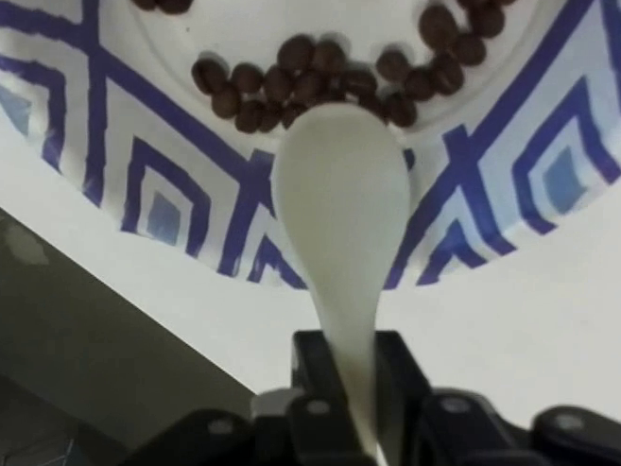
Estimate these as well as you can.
### Identify the one closer to the camera: the point at <446, 313> or the blue-patterned white bowl seen at <178, 175>. Tell me briefly.
The blue-patterned white bowl seen at <178, 175> sits closer.

### Would the plastic spoon seen at <343, 186> be more than 30 cm from the camera in this shot?
No.

### Based on this photo, what's the distance between the point at <76, 16> and the plastic spoon seen at <343, 186>? Tell me briefly.
That's roughly 7.6 cm.

### What distance is the point at <541, 429> from the camera at? Tell me briefly.
The point at <541, 429> sits about 11.8 cm away.

### Taking depth into account, what's the distance between the point at <524, 71> and the blue-patterned white bowl seen at <178, 175>? Tell me briefly.
About 9.3 cm, straight-line.

### How far back is the point at <573, 293> relative to the point at <524, 71>, as seen by the camera? Tell me briefly.
I'd say 8.4 cm.

### the camera and the point at <452, 46> less than 40 cm apart?
Yes.

### Range to the point at <76, 16>? Tell me briefly.
Roughly 16.5 cm from the viewpoint.

